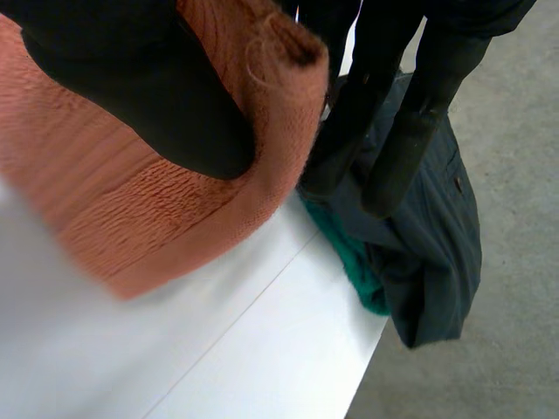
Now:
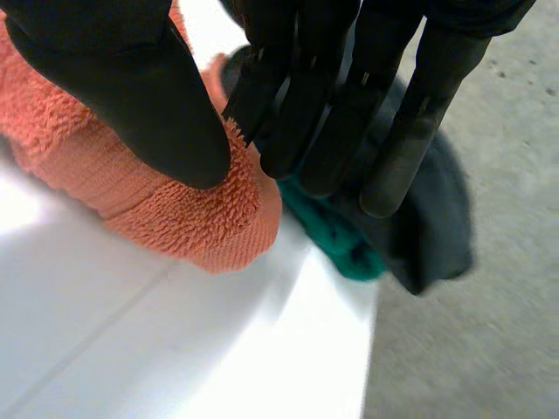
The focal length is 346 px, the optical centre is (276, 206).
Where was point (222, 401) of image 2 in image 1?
[268, 383]
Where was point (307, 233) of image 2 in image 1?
[345, 272]
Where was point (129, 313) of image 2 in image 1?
[229, 327]
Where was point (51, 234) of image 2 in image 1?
[196, 277]
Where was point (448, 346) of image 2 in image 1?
[449, 348]
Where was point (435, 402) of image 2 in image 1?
[423, 388]
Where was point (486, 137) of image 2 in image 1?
[542, 183]
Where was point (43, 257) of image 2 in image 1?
[192, 292]
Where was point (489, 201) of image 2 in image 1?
[527, 240]
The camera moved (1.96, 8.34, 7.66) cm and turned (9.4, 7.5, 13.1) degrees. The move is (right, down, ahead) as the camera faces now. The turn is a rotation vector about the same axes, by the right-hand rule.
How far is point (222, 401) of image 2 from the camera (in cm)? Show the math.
In image 1: (268, 383)
Lens distortion: small
With the camera's turn undone = (268, 383) rotated by (-9.4, -7.5, -13.1) degrees = (271, 465)
Parallax in y = 465 - 401 = 64 px
Pixels from centre = 465 - 206 = 259 px
Depth = (focal length · move down - pixels from centre · move ahead) / parallax = (346 · 8.34 - 259 · 7.66) / 64 = (2885.64 - 1983.94) / 64 = 901.7 / 64 = 14.1 cm
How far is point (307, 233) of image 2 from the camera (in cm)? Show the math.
In image 1: (345, 272)
Lens distortion: small
With the camera's turn undone = (345, 272) rotated by (-9.4, -7.5, -13.1) degrees = (321, 318)
Parallax in y = 318 - 233 = 85 px
Pixels from centre = 318 - 206 = 112 px
Depth = (focal length · move down - pixels from centre · move ahead) / parallax = (346 · 8.34 - 112 · 7.66) / 85 = (2885.64 - 857.92) / 85 = 2027.72 / 85 = 23.9 cm
